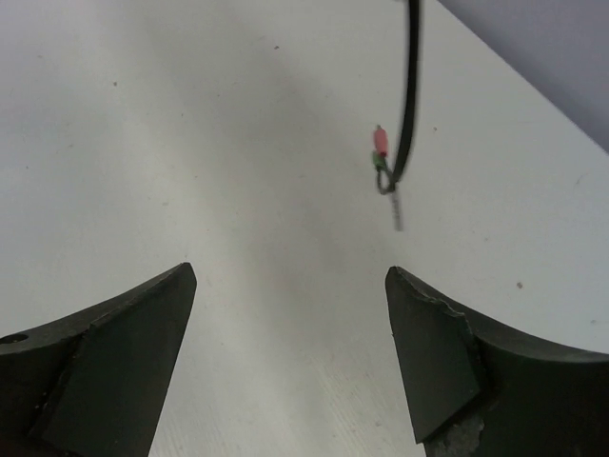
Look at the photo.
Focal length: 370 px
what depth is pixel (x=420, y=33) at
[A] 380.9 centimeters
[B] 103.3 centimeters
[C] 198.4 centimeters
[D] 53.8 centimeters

[D]

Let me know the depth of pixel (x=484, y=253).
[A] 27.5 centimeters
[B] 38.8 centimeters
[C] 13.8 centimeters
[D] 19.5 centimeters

[B]

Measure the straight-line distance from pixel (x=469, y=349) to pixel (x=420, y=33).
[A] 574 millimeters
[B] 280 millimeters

[A]

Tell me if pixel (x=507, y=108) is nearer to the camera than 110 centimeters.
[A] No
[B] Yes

[B]

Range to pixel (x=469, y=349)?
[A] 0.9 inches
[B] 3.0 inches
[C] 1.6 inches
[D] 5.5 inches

[B]

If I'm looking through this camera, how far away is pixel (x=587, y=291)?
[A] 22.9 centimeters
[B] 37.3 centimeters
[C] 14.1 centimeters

[B]

